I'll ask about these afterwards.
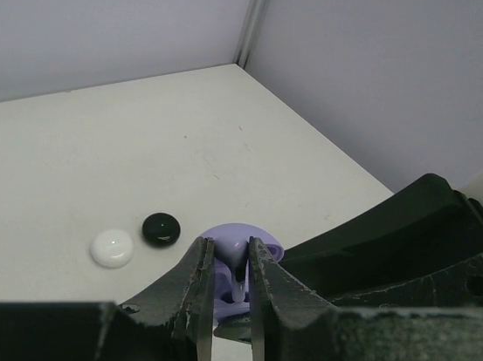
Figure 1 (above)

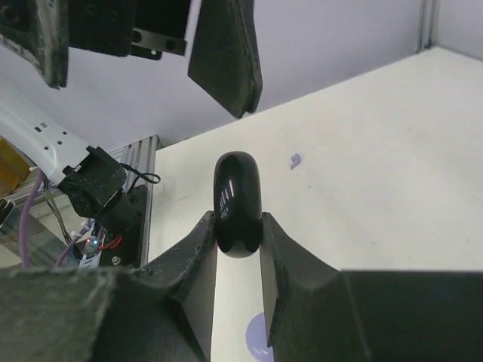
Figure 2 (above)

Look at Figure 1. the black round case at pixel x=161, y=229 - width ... 4.8 centimeters.
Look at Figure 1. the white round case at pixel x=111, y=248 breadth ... 4.8 centimeters.
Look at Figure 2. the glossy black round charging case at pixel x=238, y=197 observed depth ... 12.5 centimeters.
